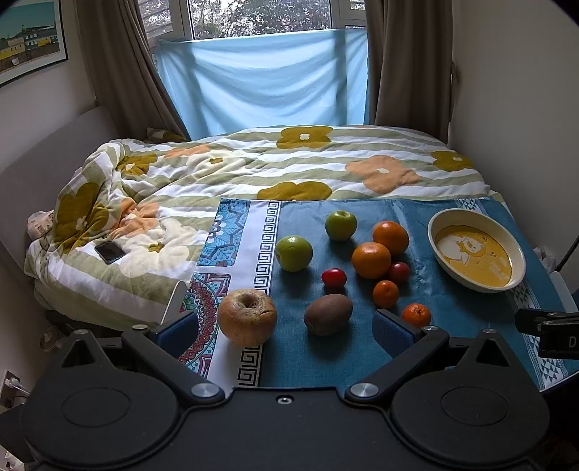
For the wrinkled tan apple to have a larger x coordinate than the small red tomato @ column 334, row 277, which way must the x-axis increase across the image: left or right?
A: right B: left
B

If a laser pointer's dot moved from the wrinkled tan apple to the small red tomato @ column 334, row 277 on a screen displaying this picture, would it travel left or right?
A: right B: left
A

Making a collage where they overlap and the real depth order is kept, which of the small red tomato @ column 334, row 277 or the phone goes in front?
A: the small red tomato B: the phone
A

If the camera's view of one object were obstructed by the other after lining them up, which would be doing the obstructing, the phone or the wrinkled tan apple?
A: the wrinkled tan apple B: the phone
A

